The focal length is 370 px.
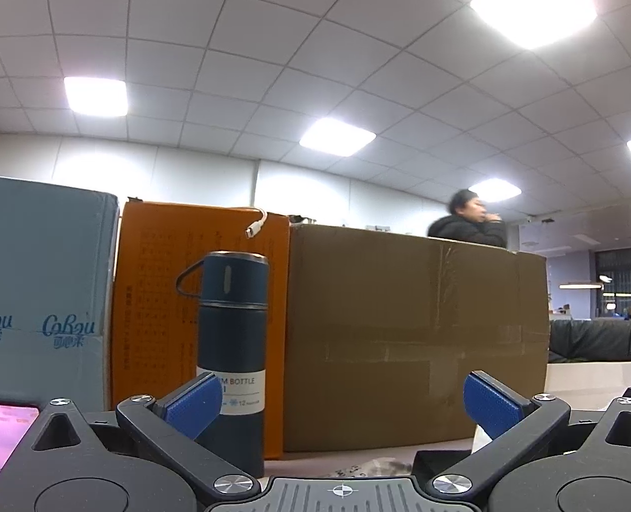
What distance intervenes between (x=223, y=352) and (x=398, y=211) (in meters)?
4.73

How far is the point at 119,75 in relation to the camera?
2.46 meters

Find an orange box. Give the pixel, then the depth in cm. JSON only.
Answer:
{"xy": [158, 300], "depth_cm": 37.9}

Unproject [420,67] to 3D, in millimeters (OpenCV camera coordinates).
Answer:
(729, -1380, 2376)

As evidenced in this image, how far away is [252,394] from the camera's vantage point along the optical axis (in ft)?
1.06

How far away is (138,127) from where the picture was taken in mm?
3338

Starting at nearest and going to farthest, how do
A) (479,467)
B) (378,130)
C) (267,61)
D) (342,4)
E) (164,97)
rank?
(479,467)
(342,4)
(267,61)
(164,97)
(378,130)

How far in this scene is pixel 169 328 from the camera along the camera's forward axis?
378 millimetres

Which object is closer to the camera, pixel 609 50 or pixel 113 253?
pixel 113 253

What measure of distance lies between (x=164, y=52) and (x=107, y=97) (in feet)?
2.84

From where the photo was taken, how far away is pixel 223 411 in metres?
0.31

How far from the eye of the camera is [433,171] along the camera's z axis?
13.679 ft

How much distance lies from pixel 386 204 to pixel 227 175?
2.06 metres

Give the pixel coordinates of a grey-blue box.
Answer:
(23, 290)

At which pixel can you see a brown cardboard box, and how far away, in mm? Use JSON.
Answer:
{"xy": [413, 340], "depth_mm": 462}

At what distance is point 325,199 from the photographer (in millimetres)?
4444

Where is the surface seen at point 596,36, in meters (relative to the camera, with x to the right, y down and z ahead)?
(1.724, -1.464, 1.541)

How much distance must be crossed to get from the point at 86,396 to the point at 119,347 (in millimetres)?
78

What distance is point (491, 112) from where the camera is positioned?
279.5 centimetres

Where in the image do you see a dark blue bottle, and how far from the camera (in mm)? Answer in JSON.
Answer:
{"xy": [231, 340], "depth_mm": 318}

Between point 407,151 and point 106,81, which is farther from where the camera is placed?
point 407,151
